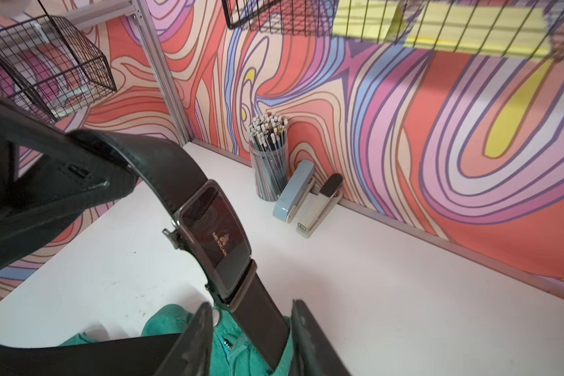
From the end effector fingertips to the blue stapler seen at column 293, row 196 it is 41.9 cm.
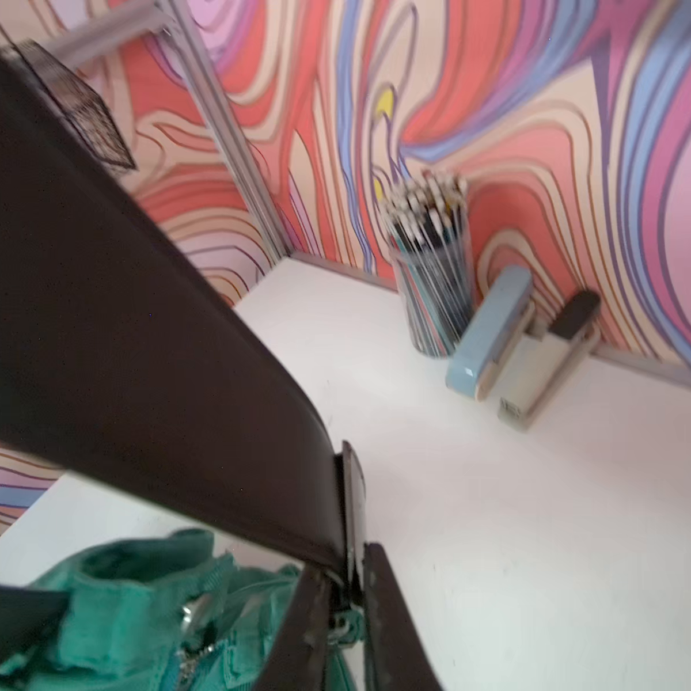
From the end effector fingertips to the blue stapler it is 38.0 cm.
